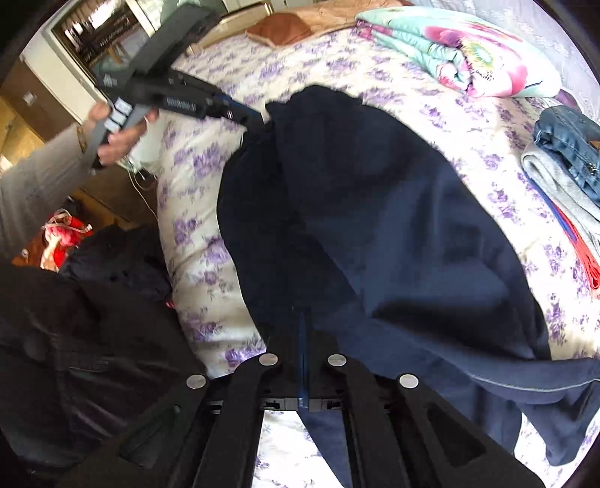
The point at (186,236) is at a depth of 0.271 meters.
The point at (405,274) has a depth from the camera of 0.158 meters.
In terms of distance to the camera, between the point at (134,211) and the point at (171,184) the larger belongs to the point at (134,211).
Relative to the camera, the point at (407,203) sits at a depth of 0.158 meters.
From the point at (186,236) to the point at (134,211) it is 1.438 meters.
